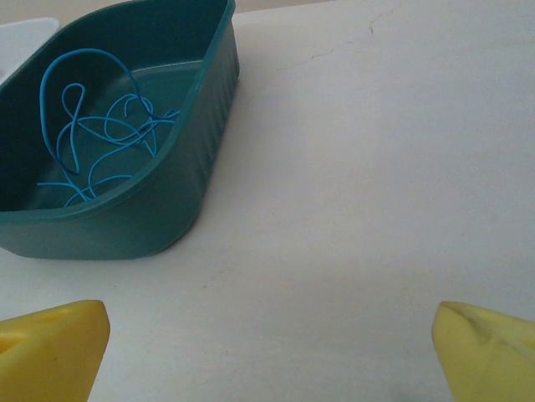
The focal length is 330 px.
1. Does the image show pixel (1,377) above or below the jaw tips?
below
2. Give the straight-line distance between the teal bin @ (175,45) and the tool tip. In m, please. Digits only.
0.303
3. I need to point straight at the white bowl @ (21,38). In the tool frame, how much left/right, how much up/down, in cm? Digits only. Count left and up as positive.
25.8, 7.1
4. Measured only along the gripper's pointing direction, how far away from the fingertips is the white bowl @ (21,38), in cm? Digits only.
30.6
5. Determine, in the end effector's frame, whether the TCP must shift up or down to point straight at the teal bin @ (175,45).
up
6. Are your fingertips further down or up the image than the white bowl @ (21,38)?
down
